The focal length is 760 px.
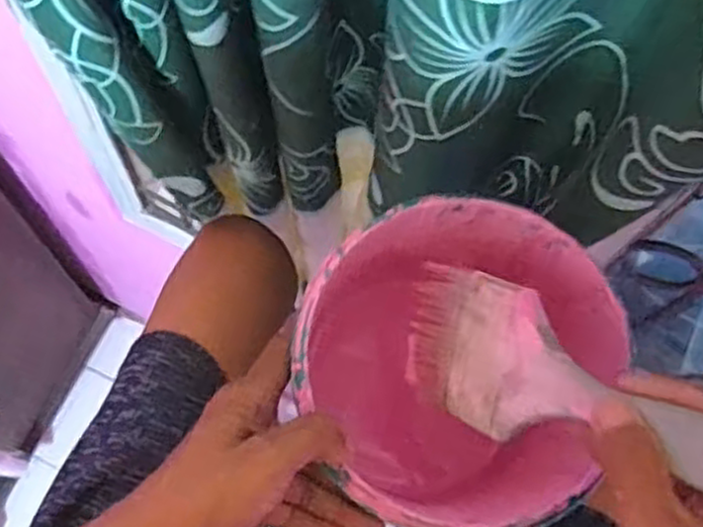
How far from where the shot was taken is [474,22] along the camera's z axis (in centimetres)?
33.0

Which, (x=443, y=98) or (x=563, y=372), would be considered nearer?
(x=563, y=372)

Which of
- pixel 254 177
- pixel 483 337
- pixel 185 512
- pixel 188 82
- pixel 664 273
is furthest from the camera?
pixel 664 273

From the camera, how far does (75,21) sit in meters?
0.412

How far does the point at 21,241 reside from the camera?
1.564 m

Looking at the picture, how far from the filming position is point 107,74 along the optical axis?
0.456 m

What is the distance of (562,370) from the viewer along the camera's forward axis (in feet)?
1.080

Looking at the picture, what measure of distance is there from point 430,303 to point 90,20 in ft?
0.798

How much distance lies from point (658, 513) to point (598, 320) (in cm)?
12.7

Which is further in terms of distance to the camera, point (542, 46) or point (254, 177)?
point (254, 177)

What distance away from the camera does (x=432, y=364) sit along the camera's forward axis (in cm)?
40.2

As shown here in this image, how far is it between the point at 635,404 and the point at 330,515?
0.496 ft

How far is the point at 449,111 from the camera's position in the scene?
40.6cm

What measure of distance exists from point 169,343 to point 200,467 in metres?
0.182

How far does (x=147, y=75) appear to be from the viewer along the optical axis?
0.507 meters

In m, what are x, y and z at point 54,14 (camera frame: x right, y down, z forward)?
(-0.158, -0.133, 0.402)

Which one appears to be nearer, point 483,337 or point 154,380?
point 483,337

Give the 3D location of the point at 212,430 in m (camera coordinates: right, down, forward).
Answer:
(-0.061, 0.073, 0.327)

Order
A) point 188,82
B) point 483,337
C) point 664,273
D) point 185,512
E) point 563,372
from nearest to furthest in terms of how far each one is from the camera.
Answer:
point 185,512 < point 563,372 < point 483,337 < point 188,82 < point 664,273

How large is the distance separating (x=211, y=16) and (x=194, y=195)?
0.223 m

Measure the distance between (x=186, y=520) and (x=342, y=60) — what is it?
0.384 m

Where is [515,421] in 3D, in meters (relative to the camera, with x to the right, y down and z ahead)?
(0.075, 0.073, 0.351)

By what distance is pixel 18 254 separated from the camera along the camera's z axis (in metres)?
1.573
